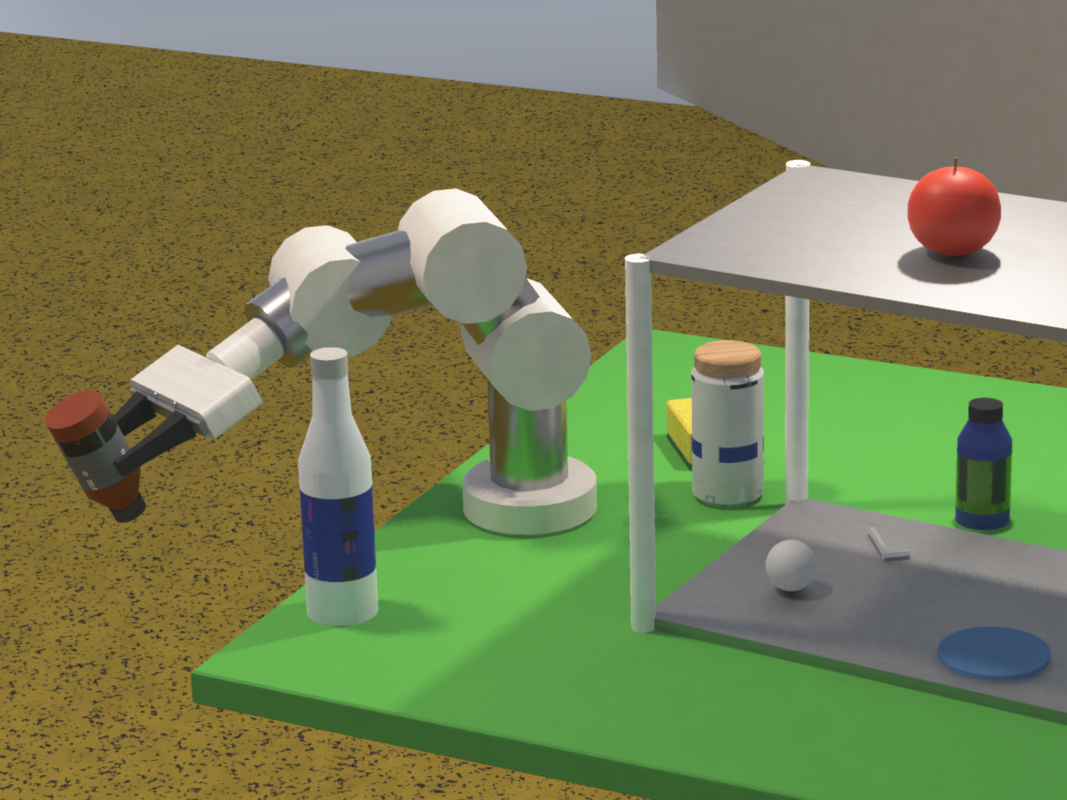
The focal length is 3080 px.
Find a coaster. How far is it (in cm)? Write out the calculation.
Pixel: (994, 653)
Edge pixels: (938, 653), (1050, 653)
Size in pixels = 1050 - 938 = 112 px
Physical size ≈ 8.9 cm
Depth = focal length × physical size / size in pixels = 3080 × 8.9 / 112 = 244.8 cm
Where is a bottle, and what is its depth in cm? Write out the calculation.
Pixel: (96, 452)
Edge pixels: (66, 397), (134, 518)
Size in pixels = √((134 - 66)² + (518 - 397)²) = 139 px
Physical size ≈ 12.1 cm
Depth = focal length × physical size / size in pixels = 3080 × 12.1 / 139 = 268.1 cm
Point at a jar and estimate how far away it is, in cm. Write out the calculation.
Pixel: (727, 424)
Edge pixels: (727, 340), (727, 507)
Size in pixels = 507 - 340 = 167 px
Physical size ≈ 14.9 cm
Depth = focal length × physical size / size in pixels = 3080 × 14.9 / 167 = 274.8 cm
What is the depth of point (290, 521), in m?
5.110
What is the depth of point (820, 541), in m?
2.675
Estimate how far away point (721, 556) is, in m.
2.650
